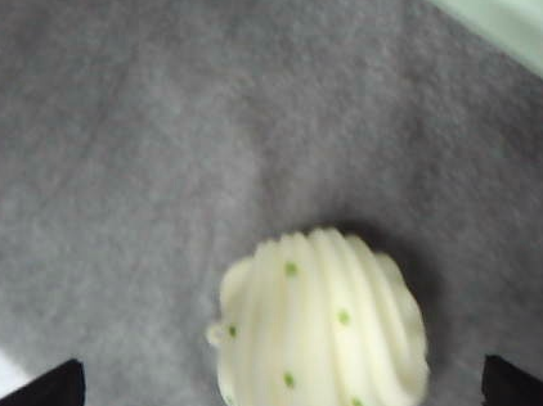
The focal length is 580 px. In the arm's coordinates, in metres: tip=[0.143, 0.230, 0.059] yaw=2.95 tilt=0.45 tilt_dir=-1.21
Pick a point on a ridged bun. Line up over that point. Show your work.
Ridged bun: at (324, 346)
Where the gripper would land: (299, 366)
Offset right in the image ≈ 0.005 m
Offset up in the image ≈ 0.004 m
Image right, in the arm's axes = (cos(yaw), sin(yaw)) = (cos(2.95), sin(2.95)) = (-0.982, 0.190)
Image up, in the arm's axes = (-sin(yaw), cos(yaw)) = (-0.190, -0.982)
Move = offset right × image right + offset up × image up = 0.005 × (-0.982, 0.190) + 0.004 × (-0.190, -0.982) = (-0.006, -0.003) m
Target = tip + move = (0.143, 0.230) + (-0.006, -0.003) = (0.137, 0.227) m
Distance to move = √((-0.006)² + (-0.003)²) = 0.007 m
Lined up before moving (within 0.02 m)? 0.007 < 0.02, so yes
